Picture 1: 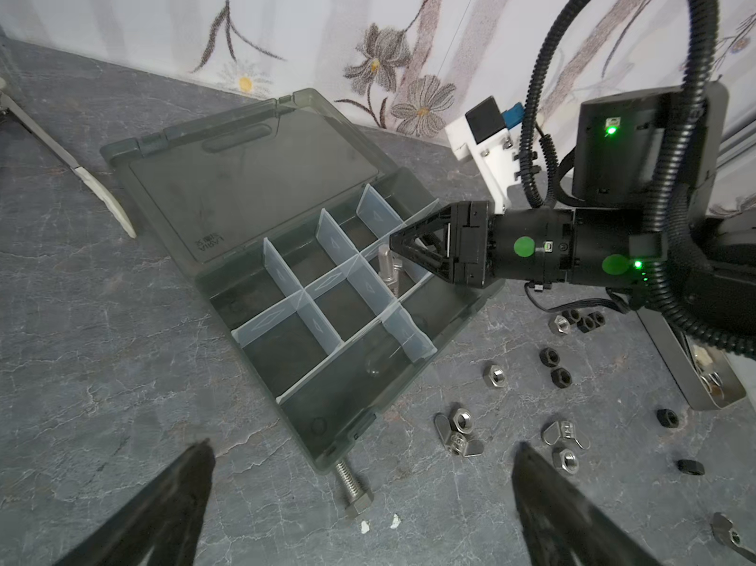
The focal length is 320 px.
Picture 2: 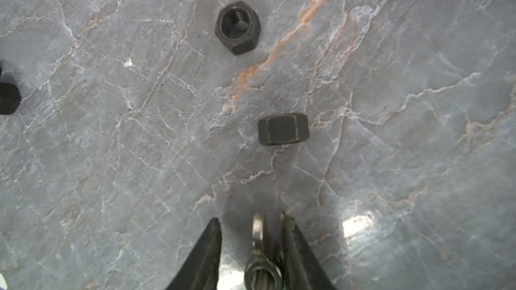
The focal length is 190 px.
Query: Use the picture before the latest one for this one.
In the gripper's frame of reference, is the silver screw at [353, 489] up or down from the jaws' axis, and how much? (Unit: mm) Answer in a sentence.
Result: In the gripper frame, the vertical correction needed to align with the silver screw at [353, 489] is 201mm down.
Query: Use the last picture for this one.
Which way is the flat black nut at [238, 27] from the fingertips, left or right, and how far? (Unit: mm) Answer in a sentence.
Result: With respect to the gripper tips, the lateral displacement of the flat black nut at [238, 27] is 5mm to the left.
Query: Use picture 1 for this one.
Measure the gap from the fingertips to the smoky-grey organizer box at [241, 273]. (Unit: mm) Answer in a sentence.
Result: The smoky-grey organizer box at [241, 273] sits 277mm from the gripper's fingertips.
